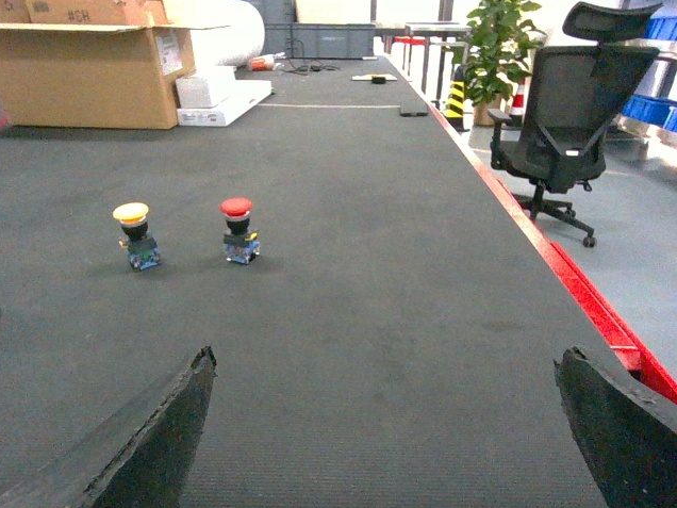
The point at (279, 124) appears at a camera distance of 123.5cm.
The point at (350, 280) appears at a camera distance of 52.1cm.
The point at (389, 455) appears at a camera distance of 31.9cm.
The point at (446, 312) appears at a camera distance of 46.8cm.
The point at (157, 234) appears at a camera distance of 62.5cm.
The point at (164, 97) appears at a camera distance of 113.0cm.
